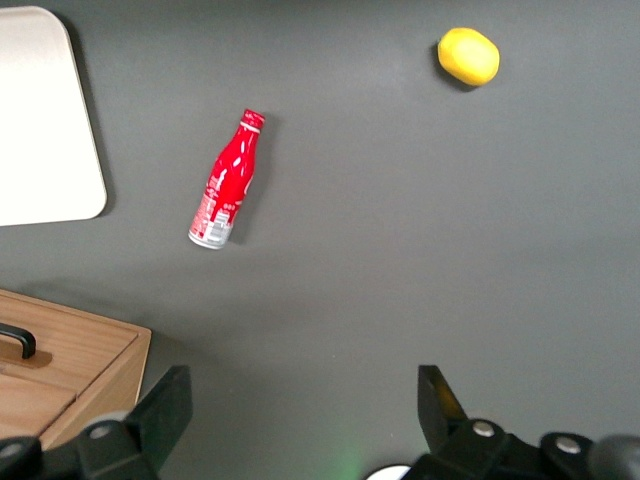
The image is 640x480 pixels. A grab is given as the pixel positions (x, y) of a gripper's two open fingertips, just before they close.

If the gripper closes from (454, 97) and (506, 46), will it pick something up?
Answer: Yes

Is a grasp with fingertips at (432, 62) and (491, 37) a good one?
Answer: Yes

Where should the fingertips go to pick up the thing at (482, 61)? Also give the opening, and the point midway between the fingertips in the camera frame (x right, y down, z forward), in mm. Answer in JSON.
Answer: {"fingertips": [[449, 84], [482, 30]], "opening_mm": 72, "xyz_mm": [175, -227, 474]}

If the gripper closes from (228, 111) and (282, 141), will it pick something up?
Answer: No

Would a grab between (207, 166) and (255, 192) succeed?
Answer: Yes

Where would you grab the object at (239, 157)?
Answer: [[206, 168], [256, 190]]

